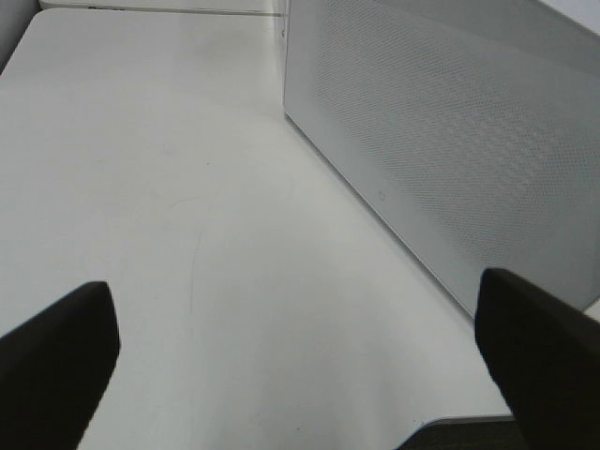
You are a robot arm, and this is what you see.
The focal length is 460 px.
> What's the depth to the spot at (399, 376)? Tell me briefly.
Looks like 0.359 metres.
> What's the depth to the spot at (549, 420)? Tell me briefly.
Looks like 0.093 metres.
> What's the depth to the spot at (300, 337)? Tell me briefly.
Looks like 0.373 metres.
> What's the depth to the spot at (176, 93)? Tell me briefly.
Looks like 0.570 metres.
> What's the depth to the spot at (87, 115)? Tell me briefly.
Looks like 0.531 metres.
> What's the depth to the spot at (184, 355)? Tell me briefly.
Looks like 0.358 metres.
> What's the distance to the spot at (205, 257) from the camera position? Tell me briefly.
Looks like 0.417 metres.
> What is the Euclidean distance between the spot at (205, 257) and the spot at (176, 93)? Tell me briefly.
About 0.248 metres, straight-line.
